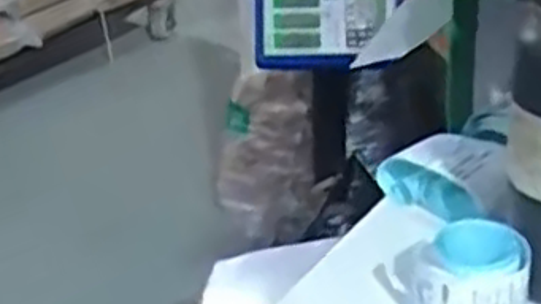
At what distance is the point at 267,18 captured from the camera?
1.494 m

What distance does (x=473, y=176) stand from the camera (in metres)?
0.671

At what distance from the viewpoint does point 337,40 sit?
5.125 feet

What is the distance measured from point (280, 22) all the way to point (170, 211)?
450 mm

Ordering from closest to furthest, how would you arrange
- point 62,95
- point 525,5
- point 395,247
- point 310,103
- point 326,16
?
point 525,5 → point 395,247 → point 326,16 → point 310,103 → point 62,95

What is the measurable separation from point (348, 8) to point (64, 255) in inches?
27.51

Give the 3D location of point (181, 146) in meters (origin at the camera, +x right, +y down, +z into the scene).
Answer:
(-0.171, -0.011, 1.856)

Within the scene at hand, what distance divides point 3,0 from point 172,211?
0.755 metres

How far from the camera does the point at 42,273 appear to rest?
1794mm

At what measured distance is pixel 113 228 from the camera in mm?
1755

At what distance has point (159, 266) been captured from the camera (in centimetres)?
176.8

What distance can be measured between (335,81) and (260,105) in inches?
5.84

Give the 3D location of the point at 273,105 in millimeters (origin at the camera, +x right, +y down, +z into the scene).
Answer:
(6, -87, 1793)

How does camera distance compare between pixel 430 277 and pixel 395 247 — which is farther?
pixel 395 247

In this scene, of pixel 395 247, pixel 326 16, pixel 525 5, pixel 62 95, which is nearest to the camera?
pixel 525 5

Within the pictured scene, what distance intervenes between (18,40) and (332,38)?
1.018 meters

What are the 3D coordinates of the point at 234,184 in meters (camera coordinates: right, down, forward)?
(-0.070, 0.062, 1.856)

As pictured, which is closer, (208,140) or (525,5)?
(525,5)

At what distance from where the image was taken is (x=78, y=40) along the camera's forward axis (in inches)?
101.06

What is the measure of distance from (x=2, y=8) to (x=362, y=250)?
1.732 meters

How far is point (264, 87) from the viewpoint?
69.67 inches

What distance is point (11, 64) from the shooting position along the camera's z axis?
2.395 m

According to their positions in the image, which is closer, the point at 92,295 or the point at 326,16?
the point at 326,16
